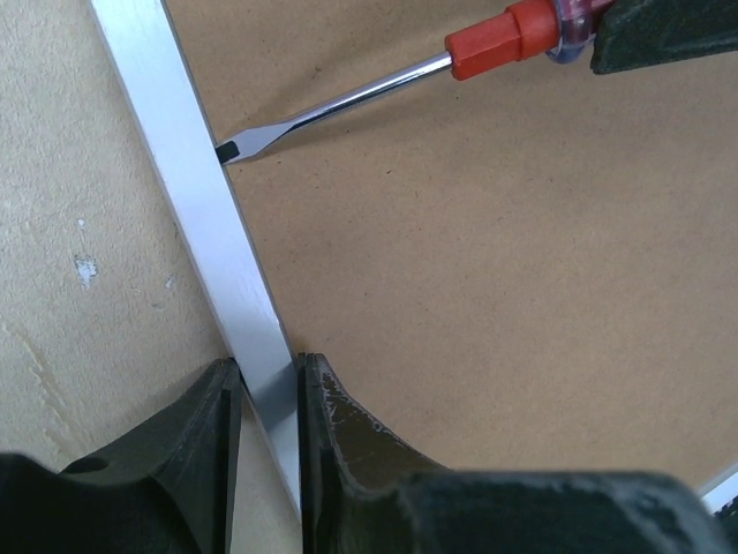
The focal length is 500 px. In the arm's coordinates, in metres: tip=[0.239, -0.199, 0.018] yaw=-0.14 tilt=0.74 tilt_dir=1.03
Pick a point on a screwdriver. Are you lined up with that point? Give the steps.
Screwdriver: at (413, 75)
Spot straight below the gripper: (271, 365)
Gap right in the picture ≈ 0.032 m
Gap up in the picture ≈ 0.081 m
Picture right, in the arm's axes = (cos(yaw), sin(yaw)) = (cos(-0.14), sin(-0.14)) = (0.990, -0.140)
Picture up, in the arm's axes = (-sin(yaw), cos(yaw)) = (0.140, 0.990)
Move = gap right × picture right + gap up × picture up = 0.032 × (0.990, -0.140) + 0.081 × (0.140, 0.990) = (0.043, 0.076) m
New position = tip + move = (0.239, -0.199) + (0.043, 0.076) = (0.282, -0.123) m
Distance to move = √(0.043² + 0.076²) = 0.087 m
Lined up (within 0.02 m)? 0.087 ≥ 0.02, so no
